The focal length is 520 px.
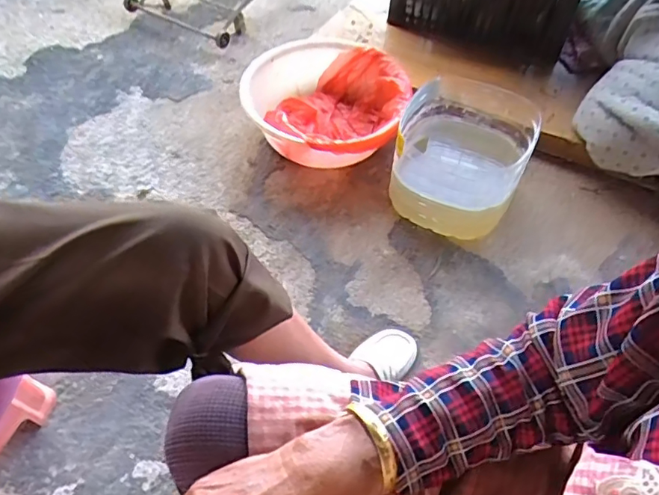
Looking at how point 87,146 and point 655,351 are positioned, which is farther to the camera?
point 87,146

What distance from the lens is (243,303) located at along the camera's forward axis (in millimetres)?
579

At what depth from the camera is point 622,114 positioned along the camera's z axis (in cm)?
103.8

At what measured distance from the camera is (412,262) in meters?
1.02

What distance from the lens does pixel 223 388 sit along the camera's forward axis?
0.40 m

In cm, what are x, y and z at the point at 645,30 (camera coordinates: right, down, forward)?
(65.9, -45.3, 109.3)

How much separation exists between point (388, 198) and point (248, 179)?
0.31m

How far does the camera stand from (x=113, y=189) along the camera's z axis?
1107 mm

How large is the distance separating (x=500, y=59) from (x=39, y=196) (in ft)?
4.16

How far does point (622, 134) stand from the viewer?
1049 millimetres

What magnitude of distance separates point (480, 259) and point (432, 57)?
1.684 feet

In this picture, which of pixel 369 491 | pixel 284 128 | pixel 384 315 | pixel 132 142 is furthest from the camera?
pixel 132 142

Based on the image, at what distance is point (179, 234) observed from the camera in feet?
1.59

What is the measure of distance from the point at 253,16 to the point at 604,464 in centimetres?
148.6

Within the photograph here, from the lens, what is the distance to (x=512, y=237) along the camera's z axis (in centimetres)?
103.9

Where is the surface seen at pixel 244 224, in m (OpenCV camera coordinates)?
(-0.174, -0.047, 1.073)

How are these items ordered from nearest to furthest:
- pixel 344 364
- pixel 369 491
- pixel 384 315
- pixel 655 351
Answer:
pixel 655 351 → pixel 369 491 → pixel 344 364 → pixel 384 315

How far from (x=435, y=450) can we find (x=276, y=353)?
1.153ft

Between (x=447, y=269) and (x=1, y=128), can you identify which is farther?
(x=1, y=128)

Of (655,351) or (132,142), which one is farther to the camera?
(132,142)

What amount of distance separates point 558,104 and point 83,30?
4.156ft

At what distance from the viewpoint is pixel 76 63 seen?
136.3 centimetres

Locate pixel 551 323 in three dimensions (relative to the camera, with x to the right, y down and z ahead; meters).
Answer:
(0.164, 0.056, 0.387)
